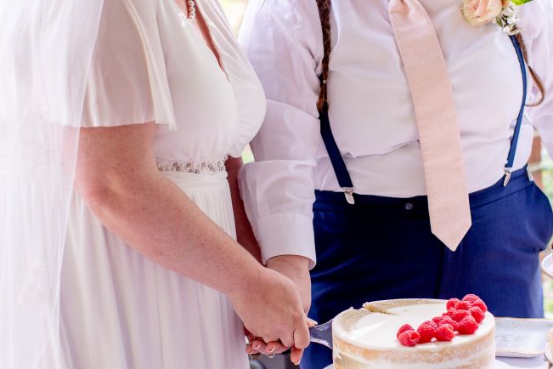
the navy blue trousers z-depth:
2.96 m
